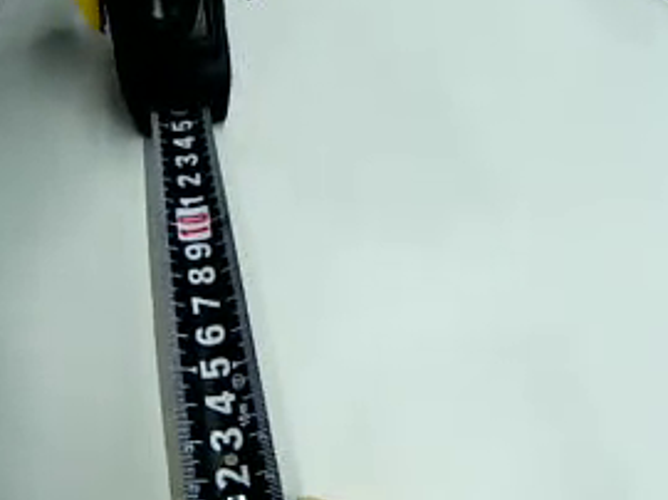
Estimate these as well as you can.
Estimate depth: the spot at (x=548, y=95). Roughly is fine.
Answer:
The spot at (x=548, y=95) sits about 25 cm away.
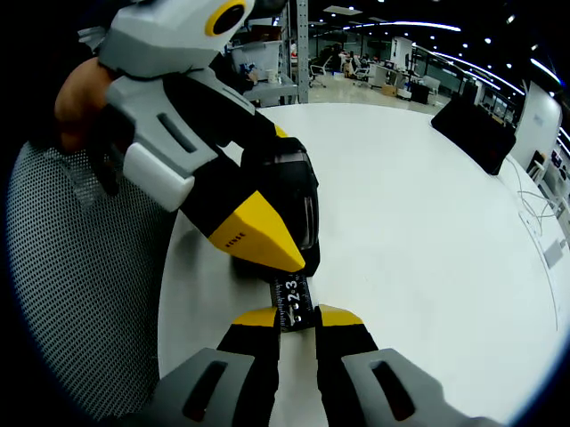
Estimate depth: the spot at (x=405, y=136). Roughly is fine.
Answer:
The spot at (x=405, y=136) sits about 30 cm away.
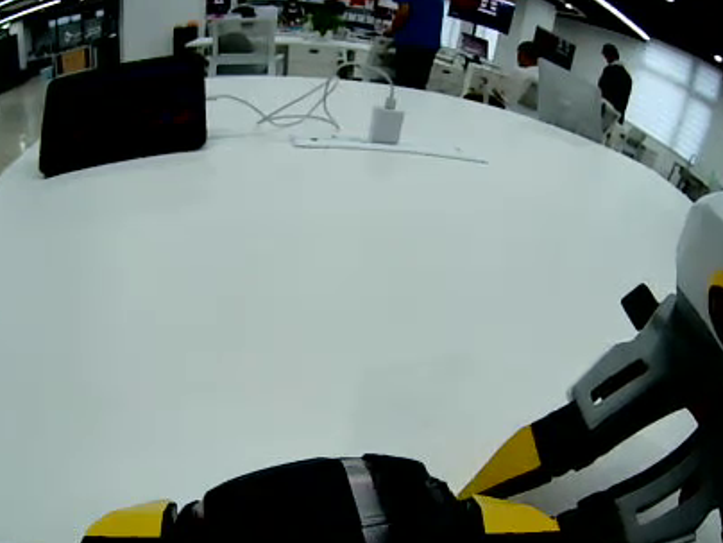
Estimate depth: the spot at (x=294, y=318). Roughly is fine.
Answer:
The spot at (x=294, y=318) sits about 23 cm away.
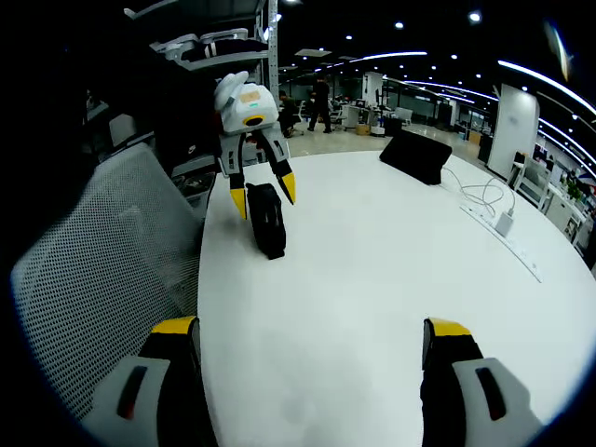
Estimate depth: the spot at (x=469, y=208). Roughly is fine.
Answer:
The spot at (x=469, y=208) sits about 40 cm away.
